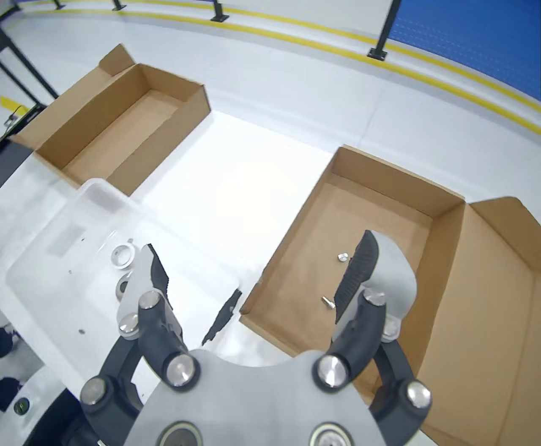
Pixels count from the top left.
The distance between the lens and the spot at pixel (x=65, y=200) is 0.42 meters.
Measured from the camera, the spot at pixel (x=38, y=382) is 0.56 meters away.
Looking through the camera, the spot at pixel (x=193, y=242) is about 0.36 meters away.
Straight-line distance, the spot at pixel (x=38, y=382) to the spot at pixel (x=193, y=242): 0.72 meters.
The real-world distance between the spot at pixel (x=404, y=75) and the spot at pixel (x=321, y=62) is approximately 0.63 meters.
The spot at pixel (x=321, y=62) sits 1.50 meters from the camera.
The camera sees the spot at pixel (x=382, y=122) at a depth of 1.26 meters.
